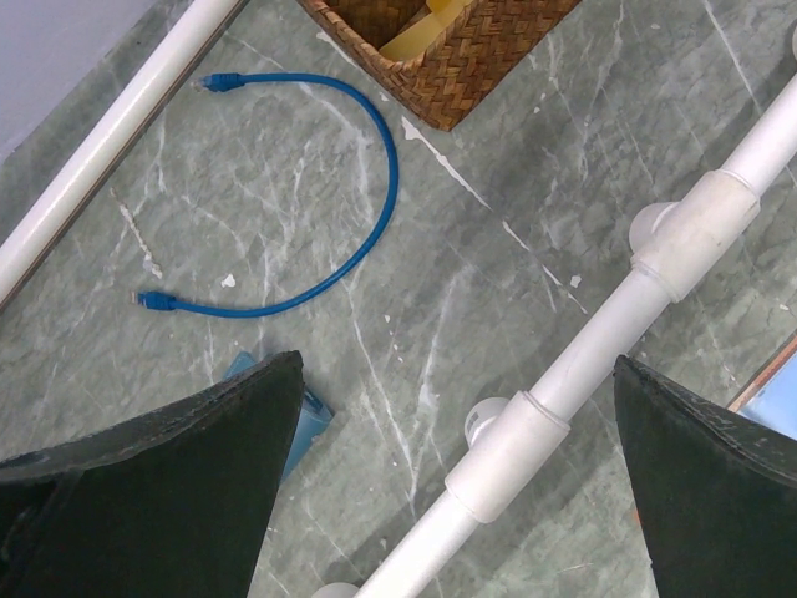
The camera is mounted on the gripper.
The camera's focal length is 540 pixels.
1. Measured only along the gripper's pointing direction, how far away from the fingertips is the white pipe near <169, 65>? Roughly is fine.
~34 centimeters
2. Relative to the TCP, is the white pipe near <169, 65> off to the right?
Nope
